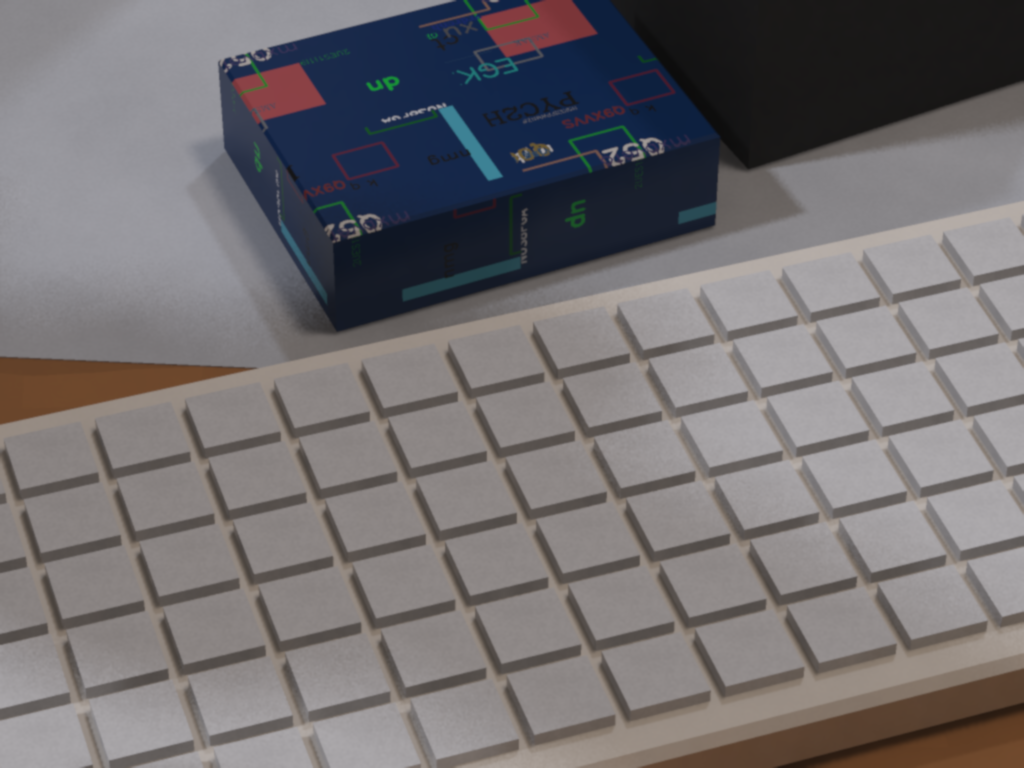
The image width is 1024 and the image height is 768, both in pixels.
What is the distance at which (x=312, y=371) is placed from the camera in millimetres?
674

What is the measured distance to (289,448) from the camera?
2.168 ft

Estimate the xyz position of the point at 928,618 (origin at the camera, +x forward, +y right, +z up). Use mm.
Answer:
(621, 80, -45)

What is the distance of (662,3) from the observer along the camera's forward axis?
0.766 metres

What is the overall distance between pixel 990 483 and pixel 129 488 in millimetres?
172

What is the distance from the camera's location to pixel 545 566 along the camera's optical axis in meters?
0.636

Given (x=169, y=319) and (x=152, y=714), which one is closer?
(x=152, y=714)

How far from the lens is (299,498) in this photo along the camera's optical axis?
64.7cm

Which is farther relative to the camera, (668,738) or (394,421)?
(394,421)

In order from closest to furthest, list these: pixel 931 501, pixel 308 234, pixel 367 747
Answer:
1. pixel 367 747
2. pixel 931 501
3. pixel 308 234

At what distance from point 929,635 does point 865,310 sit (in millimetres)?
96

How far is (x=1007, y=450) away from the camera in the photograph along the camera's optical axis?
656 mm

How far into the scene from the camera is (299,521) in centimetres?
64.1

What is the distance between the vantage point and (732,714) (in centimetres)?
60.6

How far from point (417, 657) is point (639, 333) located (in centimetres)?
10.4

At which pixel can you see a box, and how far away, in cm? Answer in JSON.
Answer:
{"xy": [464, 150], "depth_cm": 71.4}

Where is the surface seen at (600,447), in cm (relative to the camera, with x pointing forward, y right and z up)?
(65.7, 1.8, -1.3)

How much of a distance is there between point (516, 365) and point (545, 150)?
62mm
